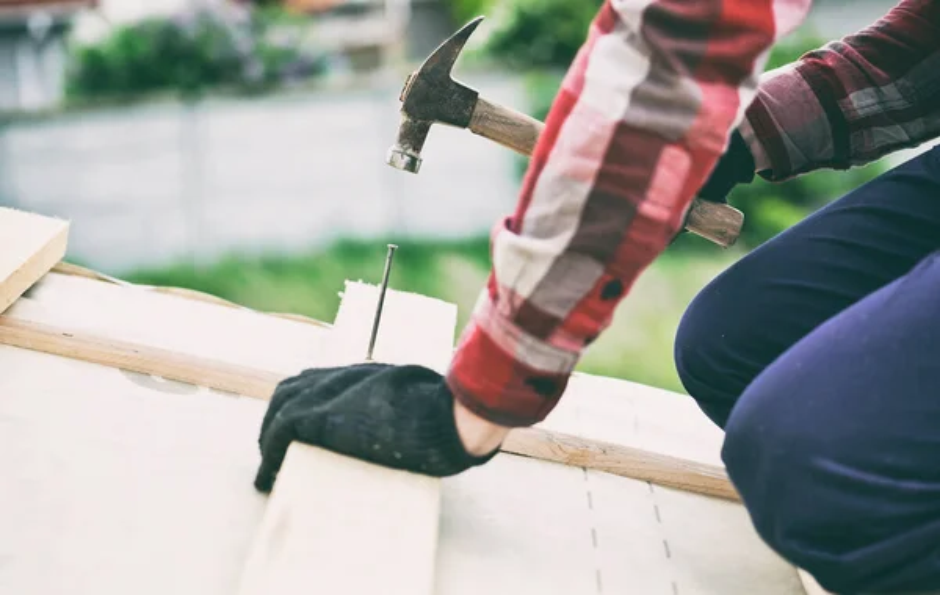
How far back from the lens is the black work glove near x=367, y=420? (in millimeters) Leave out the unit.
1190
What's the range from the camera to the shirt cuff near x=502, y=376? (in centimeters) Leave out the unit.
110.1
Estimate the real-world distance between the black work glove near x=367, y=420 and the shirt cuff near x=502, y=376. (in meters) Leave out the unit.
0.138
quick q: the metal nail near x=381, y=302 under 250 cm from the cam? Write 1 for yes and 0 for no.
1
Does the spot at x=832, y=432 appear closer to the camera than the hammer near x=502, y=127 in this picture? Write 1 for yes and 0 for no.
1
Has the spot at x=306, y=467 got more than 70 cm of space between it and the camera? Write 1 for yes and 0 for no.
1
